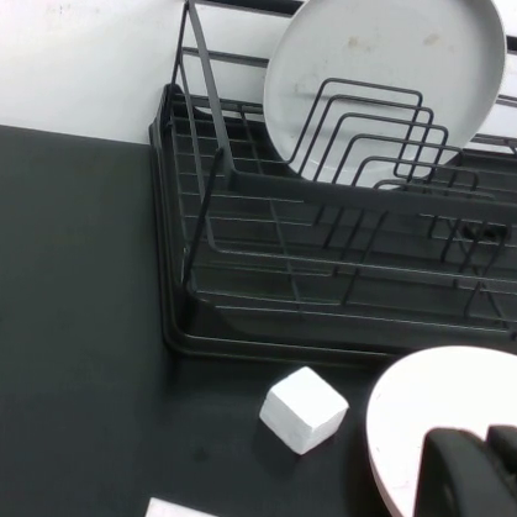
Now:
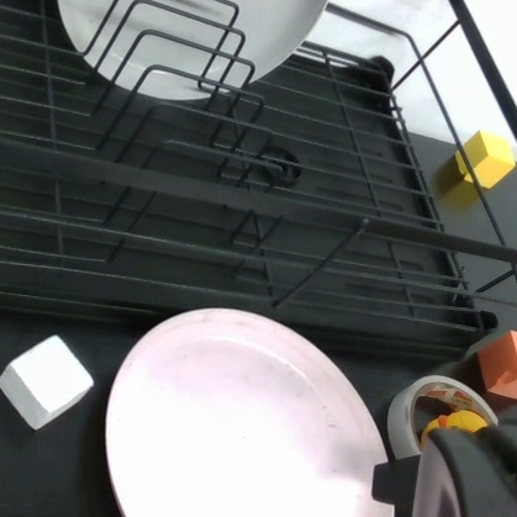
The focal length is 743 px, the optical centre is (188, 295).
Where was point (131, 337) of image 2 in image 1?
[371, 378]
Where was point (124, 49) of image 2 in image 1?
[319, 155]
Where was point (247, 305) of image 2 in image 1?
[484, 340]
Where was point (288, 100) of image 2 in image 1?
[480, 183]
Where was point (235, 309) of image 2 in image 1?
[472, 346]
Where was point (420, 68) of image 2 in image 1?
out of view
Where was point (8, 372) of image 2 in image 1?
[269, 399]
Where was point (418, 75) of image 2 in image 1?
out of view
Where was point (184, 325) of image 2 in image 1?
[424, 360]
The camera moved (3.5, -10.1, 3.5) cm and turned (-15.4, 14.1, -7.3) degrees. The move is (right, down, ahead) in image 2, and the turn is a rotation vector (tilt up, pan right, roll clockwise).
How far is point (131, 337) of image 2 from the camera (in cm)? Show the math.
Match in image 1: (371, 378)
Lens distortion: small
Without the rotation = (371, 378) rotated by (15.4, -14.1, 7.3) degrees = (185, 188)
Shift in y = 188 - 337 = -149 px
Pixels from centre = 188 - 295 = -107 px
Depth = (focal length * move down - pixels from centre * move ahead) / shift = (743 * (-10.1) - (-107) * 3.5) / (-149) = (-7504.3 - (-374.5)) / (-149) = -7129.8 / (-149) = 47.9 cm
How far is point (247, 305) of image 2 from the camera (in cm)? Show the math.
Match in image 1: (484, 340)
Lens distortion: small
Without the rotation = (484, 340) rotated by (15.4, -14.1, 7.3) degrees = (294, 166)
Shift in y = 166 - 305 = -139 px
Pixels from centre = 166 - 295 = -129 px
Depth = (focal length * move down - pixels from centre * move ahead) / shift = (743 * (-10.1) - (-129) * 3.5) / (-139) = (-7504.3 - (-451.5)) / (-139) = -7052.8 / (-139) = 50.7 cm
